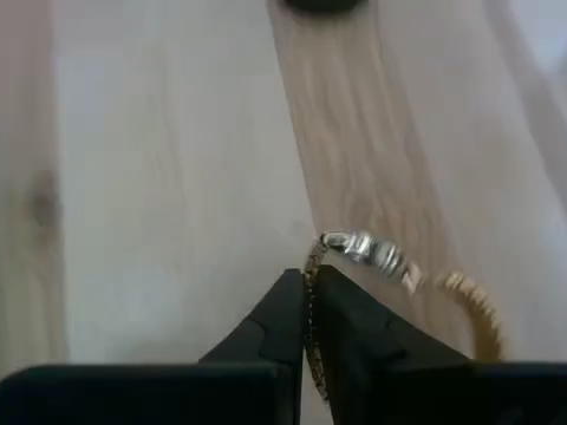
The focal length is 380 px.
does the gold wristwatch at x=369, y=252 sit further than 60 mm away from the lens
Yes
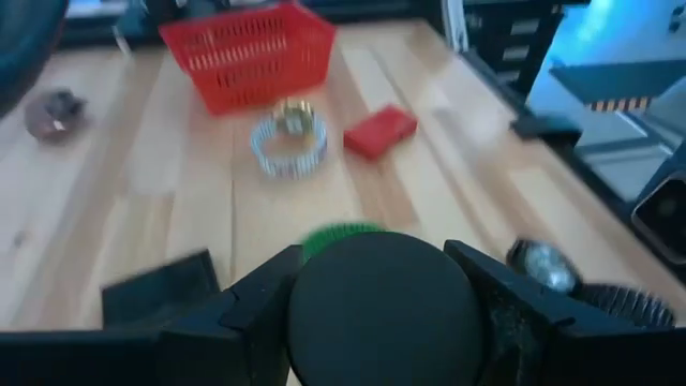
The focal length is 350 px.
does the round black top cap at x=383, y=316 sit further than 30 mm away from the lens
Yes
